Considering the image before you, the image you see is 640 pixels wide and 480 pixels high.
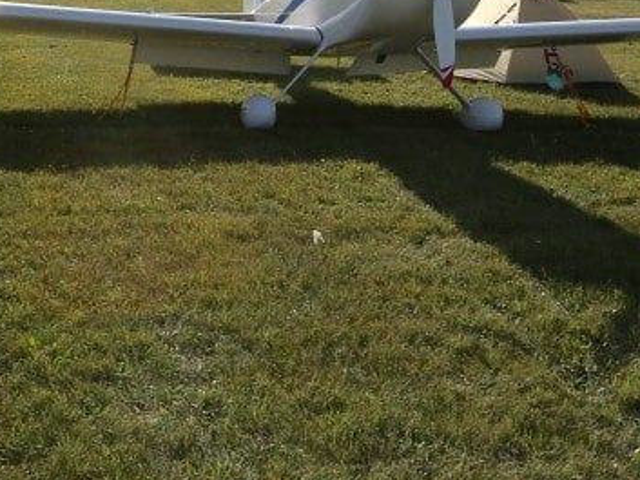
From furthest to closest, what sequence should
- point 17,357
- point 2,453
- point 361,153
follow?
1. point 361,153
2. point 17,357
3. point 2,453

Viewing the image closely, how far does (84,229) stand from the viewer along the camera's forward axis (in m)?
6.38

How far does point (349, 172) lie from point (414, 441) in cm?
428

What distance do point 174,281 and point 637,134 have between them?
613 cm

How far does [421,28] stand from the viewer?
9790 millimetres

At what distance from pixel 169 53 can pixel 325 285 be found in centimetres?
515

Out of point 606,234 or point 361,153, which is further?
point 361,153

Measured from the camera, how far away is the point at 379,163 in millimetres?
8548

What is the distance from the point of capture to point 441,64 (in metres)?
9.19

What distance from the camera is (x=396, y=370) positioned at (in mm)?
4729

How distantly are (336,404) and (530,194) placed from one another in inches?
152

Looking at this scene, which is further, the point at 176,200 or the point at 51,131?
the point at 51,131

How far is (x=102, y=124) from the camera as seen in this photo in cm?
957

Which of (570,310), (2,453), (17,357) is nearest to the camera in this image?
(2,453)

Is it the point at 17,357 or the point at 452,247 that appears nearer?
the point at 17,357

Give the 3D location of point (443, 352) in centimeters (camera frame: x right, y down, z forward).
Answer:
(59, 54, 491)

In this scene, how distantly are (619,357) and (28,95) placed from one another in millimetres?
7705

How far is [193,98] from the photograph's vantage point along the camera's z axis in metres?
11.1

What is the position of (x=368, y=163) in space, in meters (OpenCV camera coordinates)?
(0.41, -0.66, 8.53)

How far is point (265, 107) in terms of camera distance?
9461 mm

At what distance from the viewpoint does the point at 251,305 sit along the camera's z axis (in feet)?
17.5

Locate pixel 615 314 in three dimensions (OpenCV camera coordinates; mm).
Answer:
(1569, 387, 5466)

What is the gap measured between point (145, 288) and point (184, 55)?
5191 millimetres
